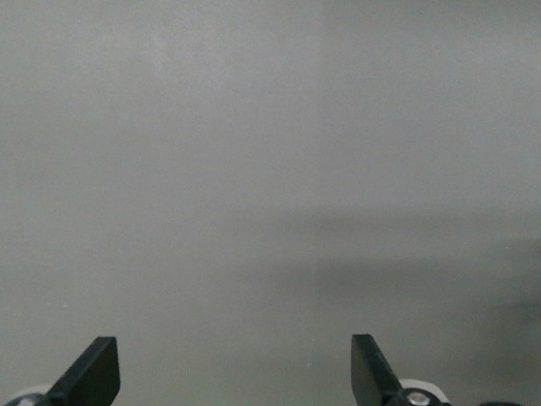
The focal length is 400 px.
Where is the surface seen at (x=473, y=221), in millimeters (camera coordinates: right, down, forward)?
(291, 27, 577)

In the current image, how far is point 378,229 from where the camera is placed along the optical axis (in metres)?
0.58

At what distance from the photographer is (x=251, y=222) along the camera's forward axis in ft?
1.89

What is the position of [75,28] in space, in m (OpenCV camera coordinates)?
(-0.256, -0.229, 0.520)

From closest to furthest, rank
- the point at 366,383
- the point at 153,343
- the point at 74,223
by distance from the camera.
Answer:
1. the point at 366,383
2. the point at 74,223
3. the point at 153,343

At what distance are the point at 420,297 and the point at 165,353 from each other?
0.40 meters

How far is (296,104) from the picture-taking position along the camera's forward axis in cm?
54.2

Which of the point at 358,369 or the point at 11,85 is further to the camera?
the point at 11,85

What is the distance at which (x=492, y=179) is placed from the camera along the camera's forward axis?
0.56 meters

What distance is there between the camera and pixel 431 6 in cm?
51.7

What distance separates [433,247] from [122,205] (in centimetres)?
45.4

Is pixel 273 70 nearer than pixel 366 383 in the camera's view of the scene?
No

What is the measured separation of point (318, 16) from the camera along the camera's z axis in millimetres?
518

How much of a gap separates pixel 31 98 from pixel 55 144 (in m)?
0.07

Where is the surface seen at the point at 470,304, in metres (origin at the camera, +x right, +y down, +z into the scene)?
(0.301, 0.153, 0.604)

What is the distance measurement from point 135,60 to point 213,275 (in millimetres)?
318

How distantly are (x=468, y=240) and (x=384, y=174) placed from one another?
0.16m

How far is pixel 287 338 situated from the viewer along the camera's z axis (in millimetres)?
615

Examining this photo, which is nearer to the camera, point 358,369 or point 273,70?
point 358,369

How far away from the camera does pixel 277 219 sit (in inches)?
22.62

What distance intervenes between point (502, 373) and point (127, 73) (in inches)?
28.24

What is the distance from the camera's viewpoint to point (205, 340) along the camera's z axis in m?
0.61

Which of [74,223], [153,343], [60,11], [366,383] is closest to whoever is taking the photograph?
[366,383]
